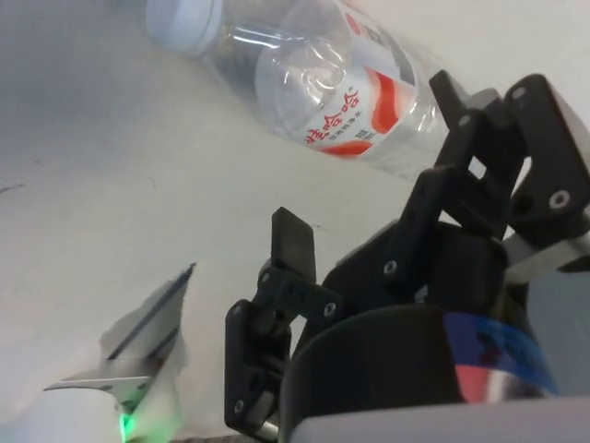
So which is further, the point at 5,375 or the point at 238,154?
The point at 5,375.

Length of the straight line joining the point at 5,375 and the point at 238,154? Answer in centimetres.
~28.5 centimeters.

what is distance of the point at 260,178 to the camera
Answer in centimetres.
~37.9 centimeters.

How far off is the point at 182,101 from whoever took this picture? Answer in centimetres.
~30.3 centimeters.

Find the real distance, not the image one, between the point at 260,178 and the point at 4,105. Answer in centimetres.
~16.1 centimeters.

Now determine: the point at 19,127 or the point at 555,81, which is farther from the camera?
The point at 555,81.

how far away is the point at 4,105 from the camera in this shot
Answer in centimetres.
~27.0 centimeters.

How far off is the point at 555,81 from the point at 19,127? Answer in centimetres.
~34.6 centimeters.

